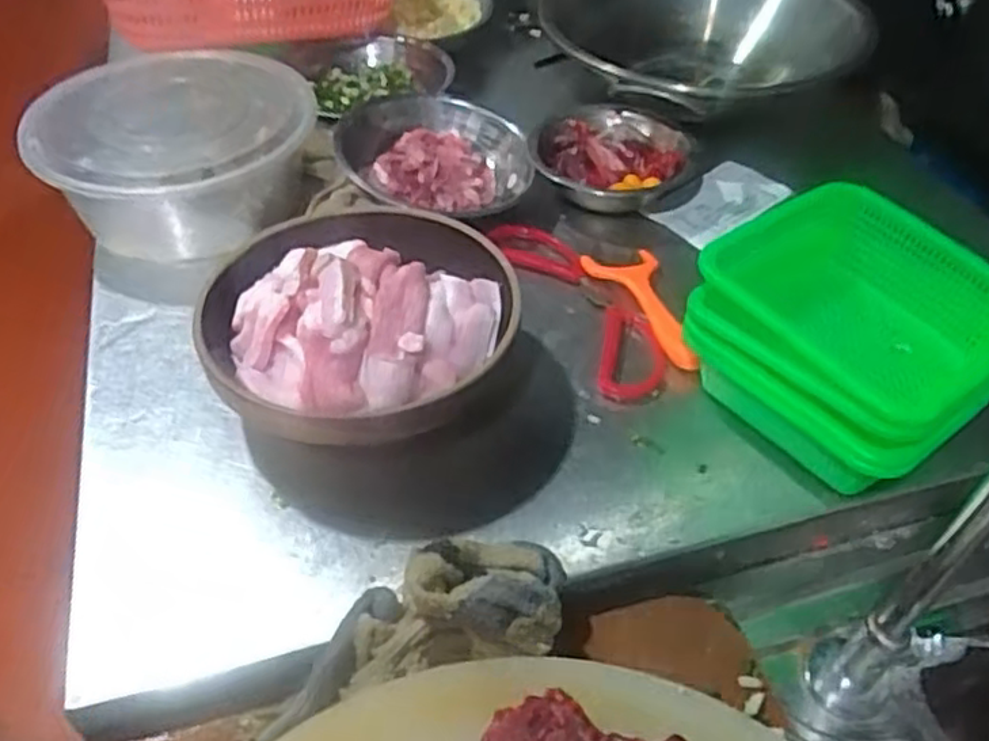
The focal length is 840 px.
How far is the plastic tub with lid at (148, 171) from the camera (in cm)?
76.1
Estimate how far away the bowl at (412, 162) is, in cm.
80.5
